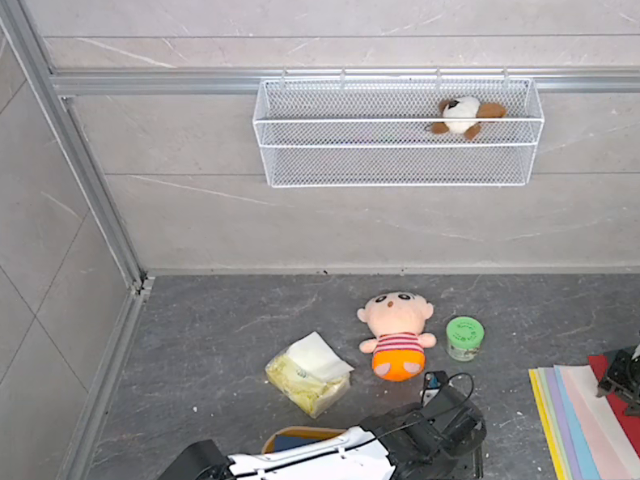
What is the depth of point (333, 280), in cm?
121.8
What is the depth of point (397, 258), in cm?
124.7
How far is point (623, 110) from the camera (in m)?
0.993
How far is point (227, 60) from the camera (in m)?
0.924
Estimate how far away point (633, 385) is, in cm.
90.9
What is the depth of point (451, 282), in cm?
121.3
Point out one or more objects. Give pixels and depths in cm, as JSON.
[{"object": "pink plush doll orange pants", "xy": [397, 317], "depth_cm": 105.0}, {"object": "small brown white plush dog", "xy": [452, 108], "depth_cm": 89.3}, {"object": "white wire mesh basket", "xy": [439, 131], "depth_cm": 90.2}]
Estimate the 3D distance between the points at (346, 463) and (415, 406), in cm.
15.0
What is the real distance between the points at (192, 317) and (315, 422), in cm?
35.0
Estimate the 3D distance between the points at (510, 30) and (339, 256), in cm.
54.5
